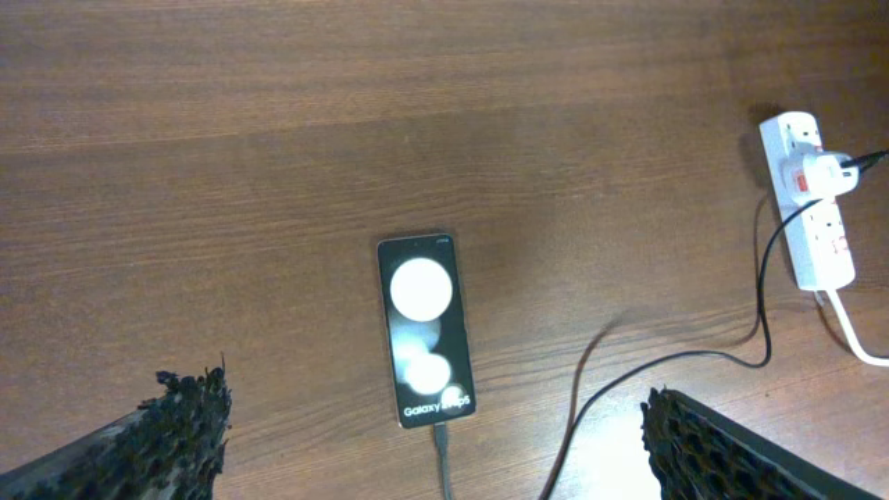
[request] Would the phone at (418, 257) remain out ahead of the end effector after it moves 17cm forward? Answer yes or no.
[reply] Yes.
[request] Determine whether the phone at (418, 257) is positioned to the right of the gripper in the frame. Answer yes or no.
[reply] No.
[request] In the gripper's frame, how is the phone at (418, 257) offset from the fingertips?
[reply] Left by 2.4cm, down by 11.2cm, forward by 29.3cm.
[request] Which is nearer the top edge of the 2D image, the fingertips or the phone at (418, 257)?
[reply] The phone at (418, 257).
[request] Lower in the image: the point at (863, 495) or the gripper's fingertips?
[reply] The point at (863, 495).
